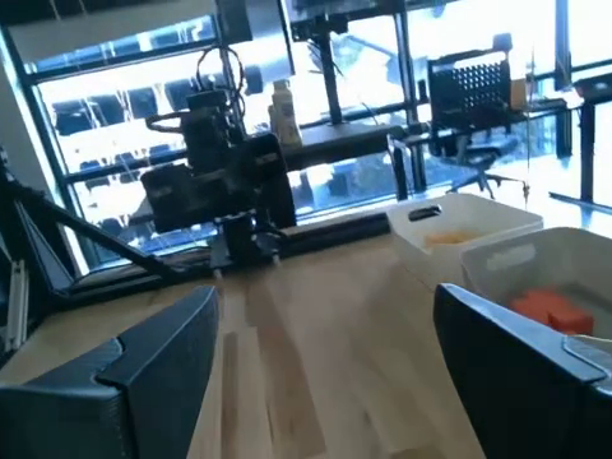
The gripper, to aim squarely at the red block at (x=550, y=307), must move in the image down.
Relative to the jaws, the side-to-side position of the red block at (x=550, y=307) is 24 centimetres to the right.
Measured from the camera, the red block at (x=550, y=307) is 40 centimetres away.
